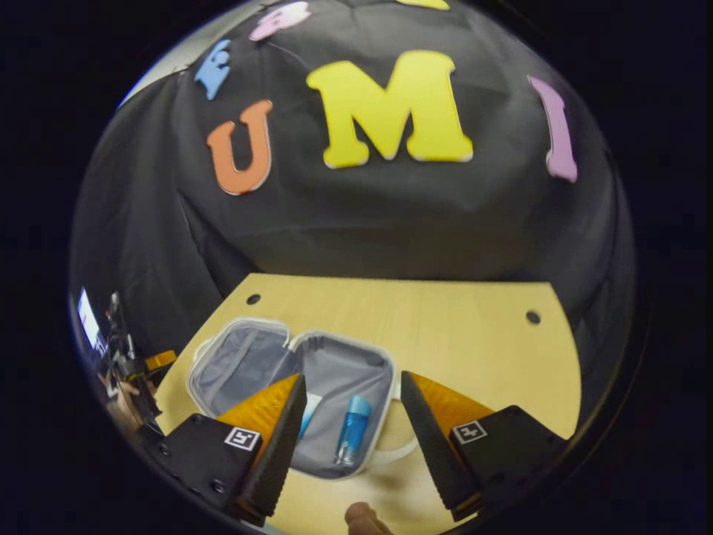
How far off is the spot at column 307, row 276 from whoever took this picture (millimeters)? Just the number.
805
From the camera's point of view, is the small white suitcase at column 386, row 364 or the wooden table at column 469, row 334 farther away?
wooden table
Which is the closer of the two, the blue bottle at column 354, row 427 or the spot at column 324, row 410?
blue bottle at column 354, row 427
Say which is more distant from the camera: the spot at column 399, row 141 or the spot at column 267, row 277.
spot at column 267, row 277
